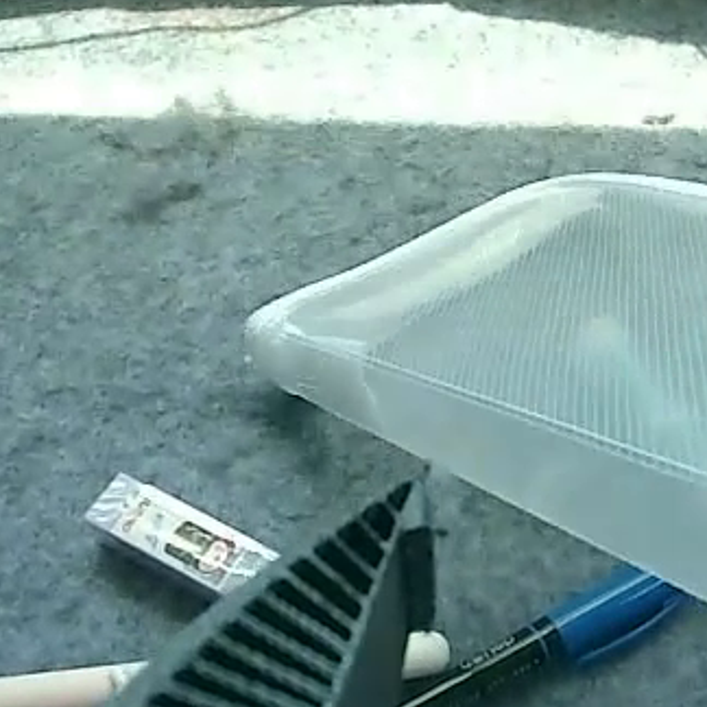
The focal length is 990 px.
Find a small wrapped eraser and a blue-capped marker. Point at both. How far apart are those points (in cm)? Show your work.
Small wrapped eraser: at (177, 531), depth ≈ 26.5 cm
Blue-capped marker: at (526, 649), depth ≈ 25.4 cm
Gap across the image ≈ 9.7 cm
Depth gap = 26.5 - 25.4 = 1.1 cm
Straight-line distance = sqrt(gap across the image^2 + depth gap^2) = sqrt(9.7^2 + 1.1^2) = 9.8 cm
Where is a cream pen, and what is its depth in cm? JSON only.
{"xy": [14, 701], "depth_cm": 24.3}
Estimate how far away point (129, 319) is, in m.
0.323
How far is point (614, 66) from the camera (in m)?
0.398
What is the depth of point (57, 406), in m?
0.304
